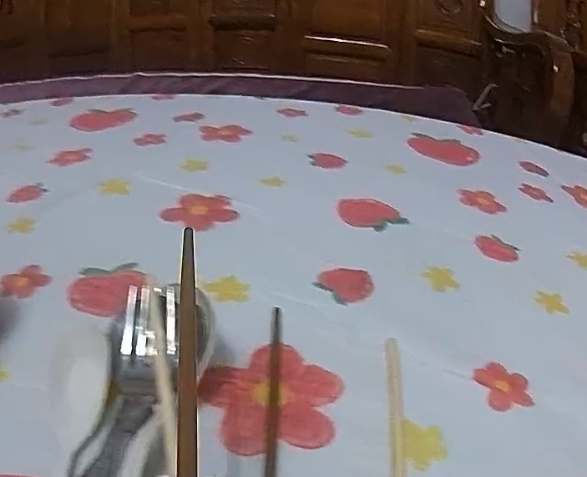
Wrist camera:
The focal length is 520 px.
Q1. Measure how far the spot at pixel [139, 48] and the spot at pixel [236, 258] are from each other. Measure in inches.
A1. That's roughly 44.4 in.

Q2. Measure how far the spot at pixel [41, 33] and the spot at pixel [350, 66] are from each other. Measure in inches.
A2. That's roughly 33.5 in.

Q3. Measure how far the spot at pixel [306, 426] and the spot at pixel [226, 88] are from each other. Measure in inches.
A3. That's roughly 38.7 in.

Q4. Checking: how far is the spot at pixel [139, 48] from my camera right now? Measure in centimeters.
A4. Maybe 126.4 cm.

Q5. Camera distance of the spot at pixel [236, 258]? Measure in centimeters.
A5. About 32.8 cm.

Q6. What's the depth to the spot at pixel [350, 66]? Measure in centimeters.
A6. Somewhere near 120.6 cm.

